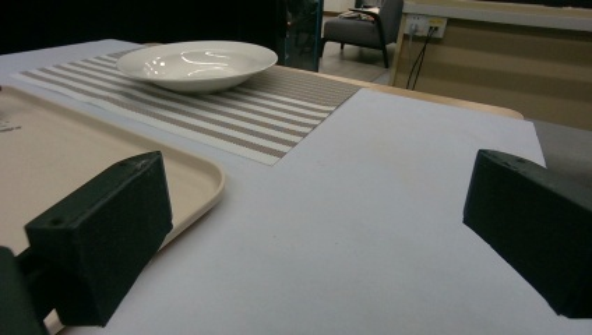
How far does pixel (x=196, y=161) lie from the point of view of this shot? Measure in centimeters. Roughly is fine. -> 25 centimeters
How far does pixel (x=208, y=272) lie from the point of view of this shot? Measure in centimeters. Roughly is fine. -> 17 centimeters
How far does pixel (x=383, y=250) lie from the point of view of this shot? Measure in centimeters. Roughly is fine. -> 19 centimeters
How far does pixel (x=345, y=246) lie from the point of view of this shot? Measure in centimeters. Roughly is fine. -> 19 centimeters
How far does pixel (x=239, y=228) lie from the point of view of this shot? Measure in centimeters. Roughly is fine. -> 20 centimeters
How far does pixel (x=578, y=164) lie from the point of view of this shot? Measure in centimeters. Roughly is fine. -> 158 centimeters
